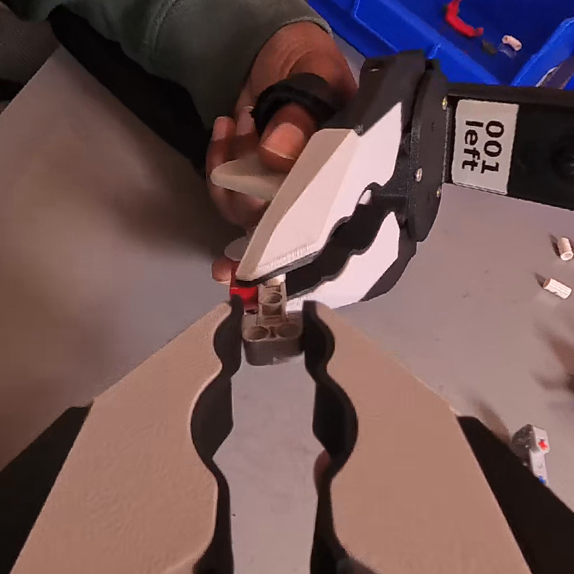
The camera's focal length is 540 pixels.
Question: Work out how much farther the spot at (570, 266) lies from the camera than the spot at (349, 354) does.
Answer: 29.2 cm

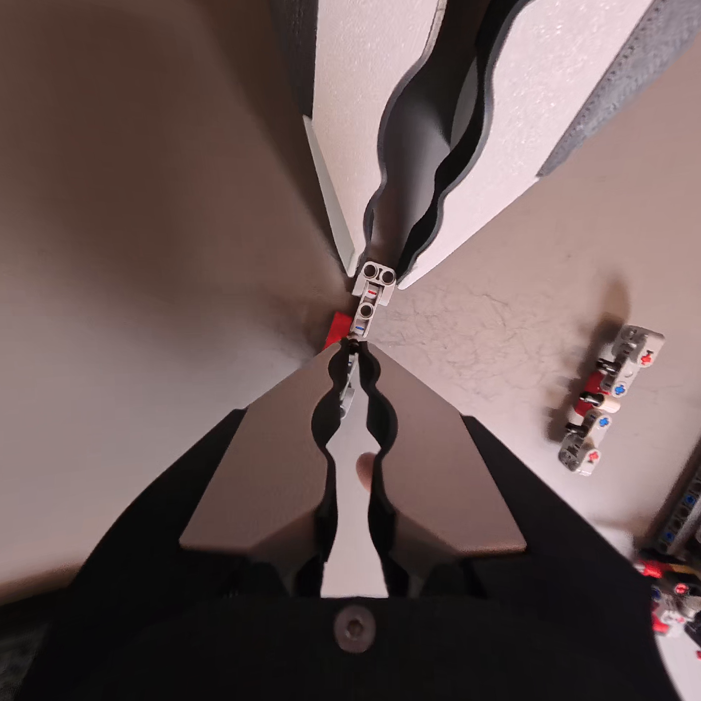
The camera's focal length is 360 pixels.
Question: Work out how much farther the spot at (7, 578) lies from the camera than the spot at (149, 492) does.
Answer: 11.9 cm

